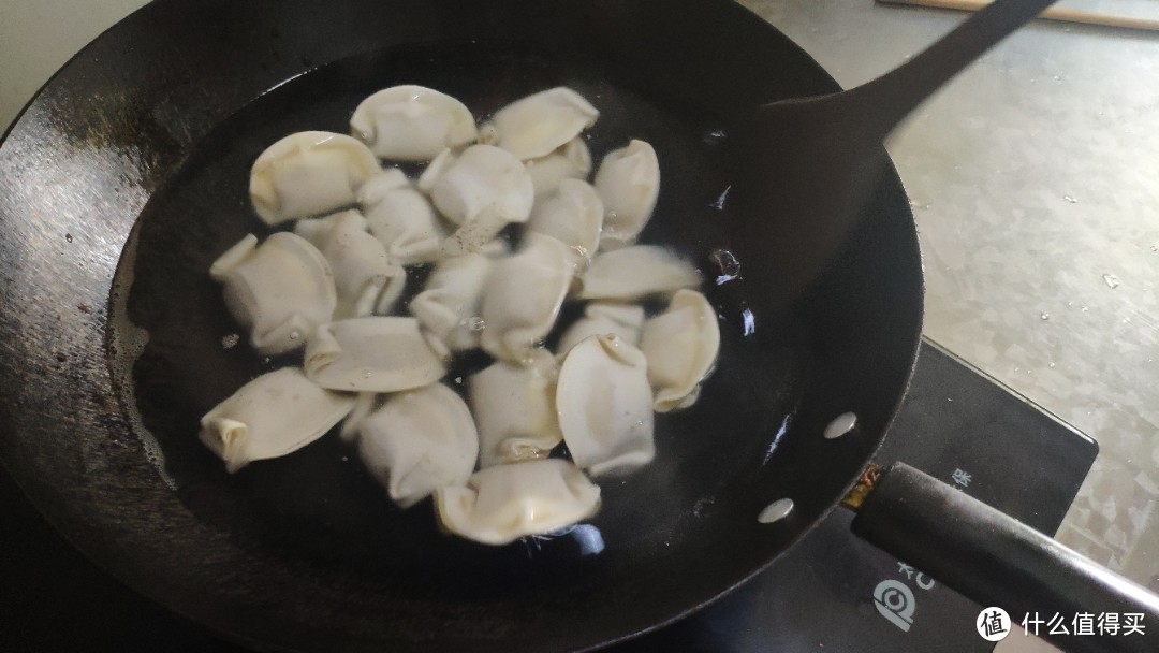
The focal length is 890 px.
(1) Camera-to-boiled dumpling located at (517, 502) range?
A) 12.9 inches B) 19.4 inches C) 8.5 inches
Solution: A) 12.9 inches
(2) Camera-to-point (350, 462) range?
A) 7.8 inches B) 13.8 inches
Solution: B) 13.8 inches
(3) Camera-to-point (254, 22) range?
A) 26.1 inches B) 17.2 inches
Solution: B) 17.2 inches
